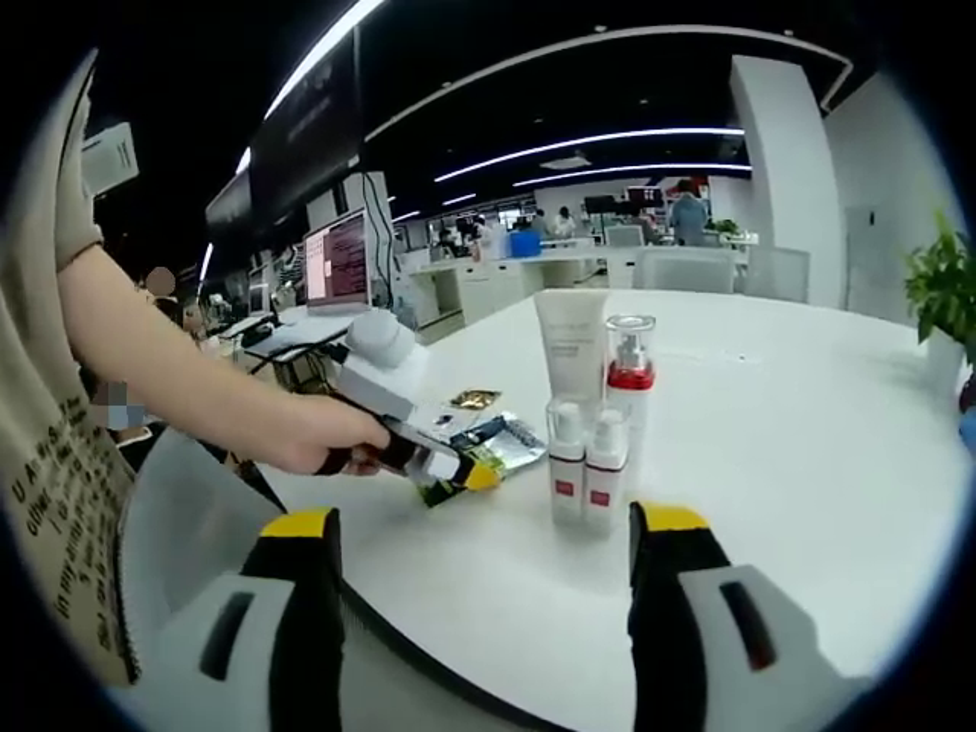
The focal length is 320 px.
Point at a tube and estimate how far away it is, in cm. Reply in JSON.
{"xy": [571, 313], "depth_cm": 24.1}
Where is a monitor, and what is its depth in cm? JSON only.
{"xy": [337, 267], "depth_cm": 70.8}
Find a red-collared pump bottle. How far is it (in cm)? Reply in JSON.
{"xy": [632, 374], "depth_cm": 22.1}
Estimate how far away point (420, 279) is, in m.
3.67
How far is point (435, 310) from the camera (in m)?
3.89
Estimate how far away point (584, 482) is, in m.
0.22
